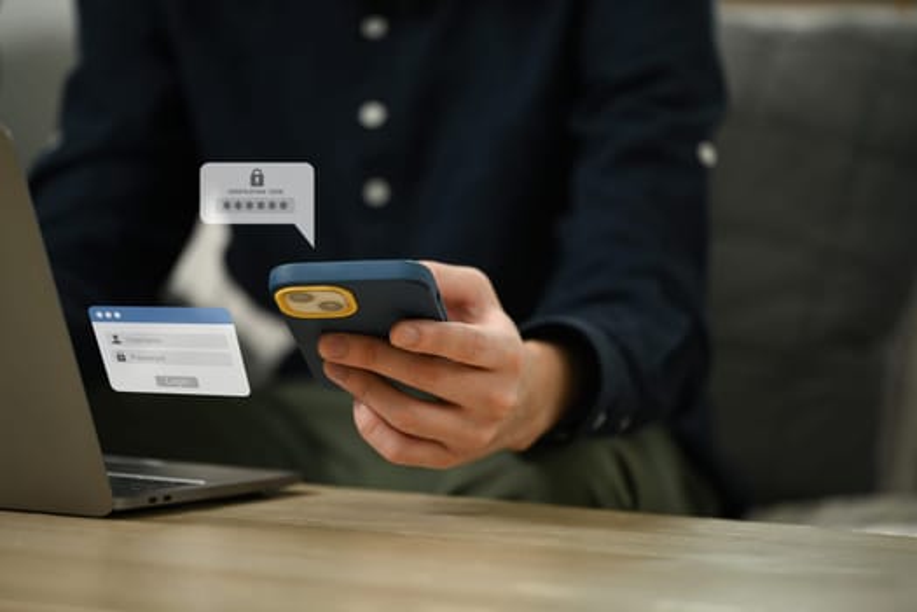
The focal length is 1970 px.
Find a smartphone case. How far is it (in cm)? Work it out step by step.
Pixel: (369, 292)
Edges: (282, 310), (437, 289)
Span in pixels = sqrt((437 - 282)**2 + (310 - 289)**2) = 156 px
True span ~ 7.3 cm
Depth = focal length * true span / span in pixels = 1970 * 7.3 / 156 = 92.2 cm
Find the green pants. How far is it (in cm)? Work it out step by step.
Pixel: (350, 460)
Edges: (93, 408), (711, 492)
Span in pixels = sqrt((711 - 93)**2 + (492 - 408)**2) = 624 px
True span ~ 38.8 cm
Depth = focal length * true span / span in pixels = 1970 * 38.8 / 624 = 122.5 cm
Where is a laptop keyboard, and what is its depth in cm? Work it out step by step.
Pixel: (140, 485)
Edges: (110, 483), (187, 483)
Span in pixels = 187 - 110 = 77 px
True span ~ 4.0 cm
Depth = focal length * true span / span in pixels = 1970 * 4.0 / 77 = 102.3 cm
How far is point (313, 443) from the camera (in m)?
1.247
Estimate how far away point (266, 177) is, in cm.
99.0
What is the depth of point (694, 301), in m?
1.260
